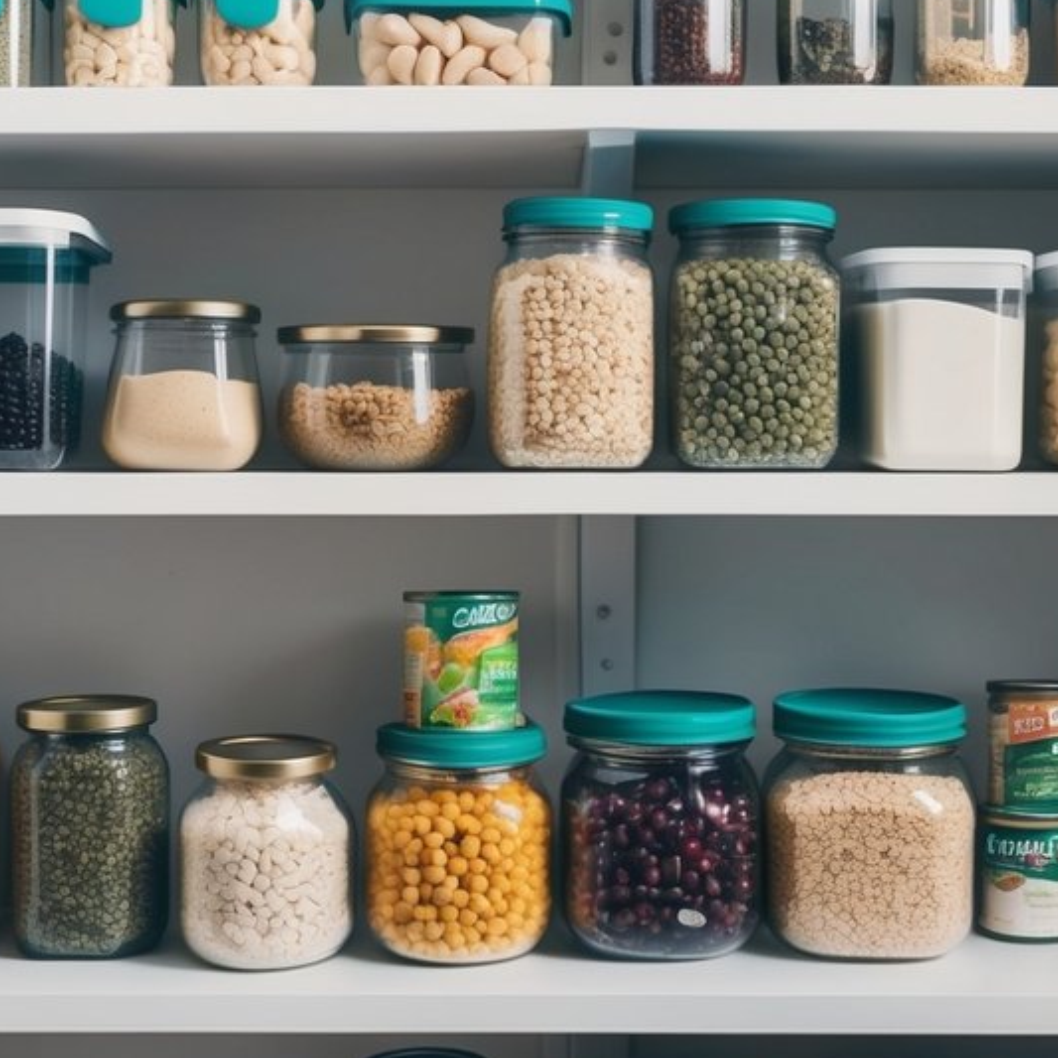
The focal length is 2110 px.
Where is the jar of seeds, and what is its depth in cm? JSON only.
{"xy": [90, 828], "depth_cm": 143.5}
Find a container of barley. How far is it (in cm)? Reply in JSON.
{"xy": [570, 336], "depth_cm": 139.7}
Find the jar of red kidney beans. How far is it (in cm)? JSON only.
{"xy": [660, 826], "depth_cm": 141.8}
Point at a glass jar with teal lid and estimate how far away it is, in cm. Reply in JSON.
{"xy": [870, 822], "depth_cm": 142.0}
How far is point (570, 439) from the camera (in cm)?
139.7
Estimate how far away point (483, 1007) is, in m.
1.37
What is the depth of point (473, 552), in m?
1.64
